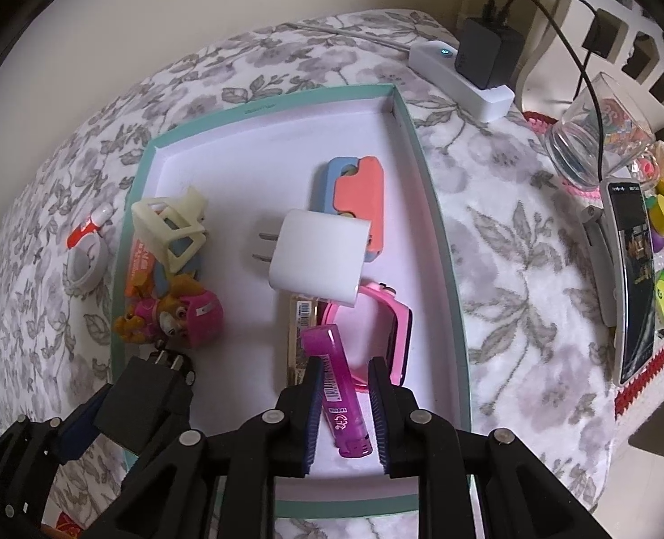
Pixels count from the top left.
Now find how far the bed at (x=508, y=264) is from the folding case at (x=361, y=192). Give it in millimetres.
112 mm.
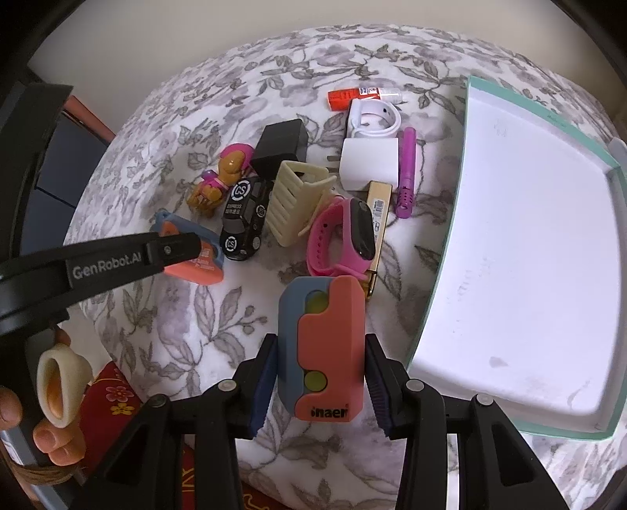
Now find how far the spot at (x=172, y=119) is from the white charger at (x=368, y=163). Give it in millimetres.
414 mm.
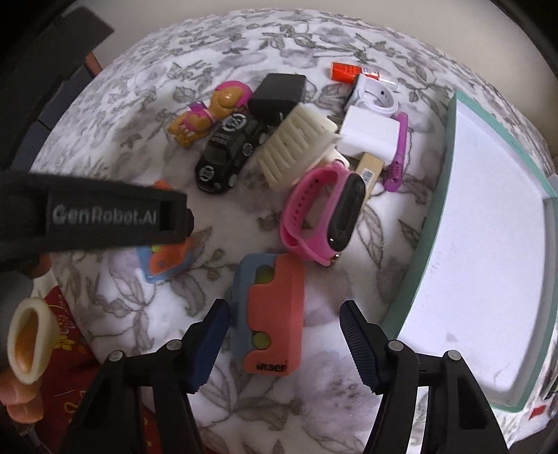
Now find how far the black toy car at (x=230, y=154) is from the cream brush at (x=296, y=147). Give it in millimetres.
51 mm.
